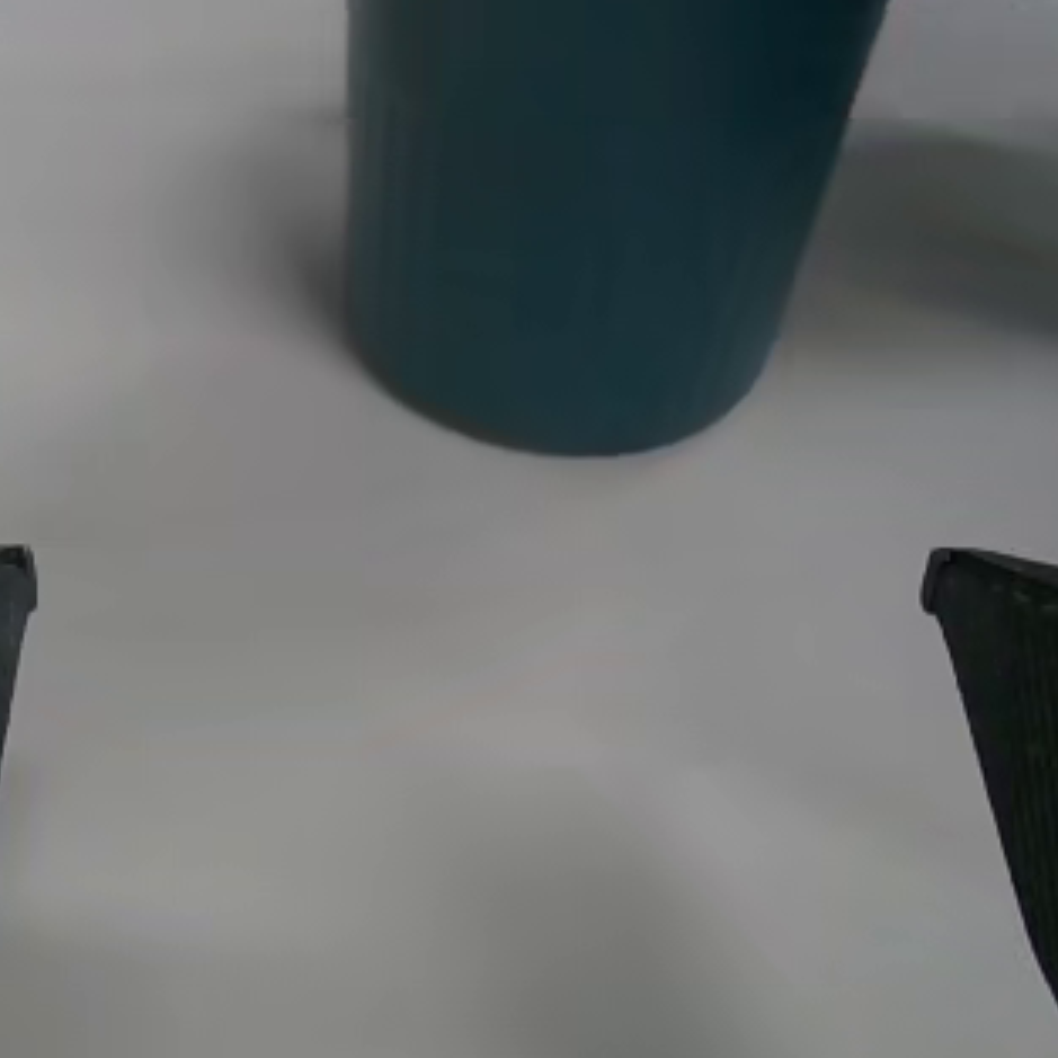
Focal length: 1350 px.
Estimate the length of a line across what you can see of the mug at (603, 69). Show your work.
Actual size ≈ 6.9 cm
Endpoints: (349, 69), (860, 69)
Apparent size = 860 - 349 = 511 px
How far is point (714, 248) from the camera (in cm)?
18.5
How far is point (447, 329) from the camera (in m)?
0.200
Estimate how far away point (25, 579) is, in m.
0.103
